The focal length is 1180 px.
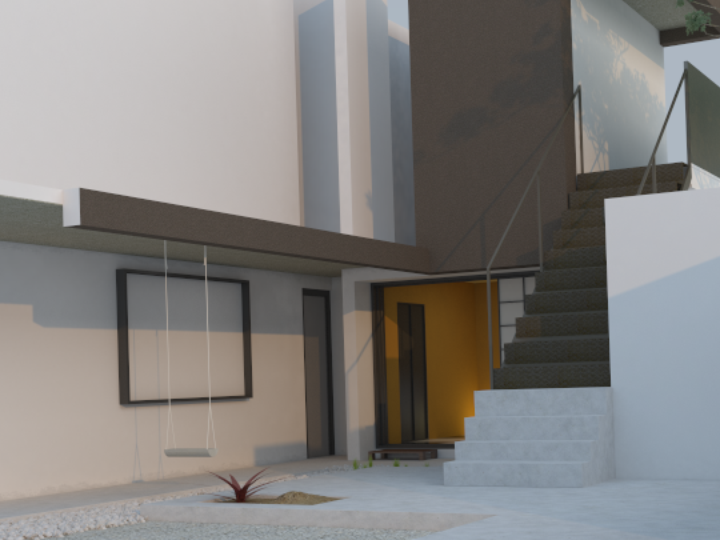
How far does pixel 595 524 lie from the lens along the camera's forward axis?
21.1 feet

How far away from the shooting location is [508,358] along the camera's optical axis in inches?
402

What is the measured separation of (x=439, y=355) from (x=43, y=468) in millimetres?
6104

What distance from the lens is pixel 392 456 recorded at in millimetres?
13480

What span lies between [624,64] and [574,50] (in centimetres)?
168

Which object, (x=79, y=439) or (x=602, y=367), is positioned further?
(x=79, y=439)

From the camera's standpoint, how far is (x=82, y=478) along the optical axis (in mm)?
10761

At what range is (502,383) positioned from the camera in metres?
9.97

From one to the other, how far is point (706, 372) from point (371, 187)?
5934 millimetres

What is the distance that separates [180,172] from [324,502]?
5017mm

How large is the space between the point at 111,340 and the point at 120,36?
2.94 meters

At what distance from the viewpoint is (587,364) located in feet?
32.2

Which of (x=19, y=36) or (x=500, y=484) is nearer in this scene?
(x=500, y=484)

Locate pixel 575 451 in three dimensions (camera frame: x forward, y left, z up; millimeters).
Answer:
(8814, -1639, -1379)

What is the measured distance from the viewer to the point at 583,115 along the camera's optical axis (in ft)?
40.8

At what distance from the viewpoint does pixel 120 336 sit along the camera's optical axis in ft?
37.0

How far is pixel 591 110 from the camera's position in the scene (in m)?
12.7

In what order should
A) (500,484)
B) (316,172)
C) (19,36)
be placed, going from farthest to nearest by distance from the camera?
(316,172) → (19,36) → (500,484)

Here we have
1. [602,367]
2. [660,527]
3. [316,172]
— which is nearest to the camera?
[660,527]

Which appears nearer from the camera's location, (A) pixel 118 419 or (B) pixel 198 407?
(A) pixel 118 419

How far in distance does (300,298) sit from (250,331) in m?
1.23

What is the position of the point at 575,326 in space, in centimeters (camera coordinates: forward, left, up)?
(1019, -188, -49)

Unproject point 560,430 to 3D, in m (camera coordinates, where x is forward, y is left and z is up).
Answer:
(9.09, -1.57, -1.25)
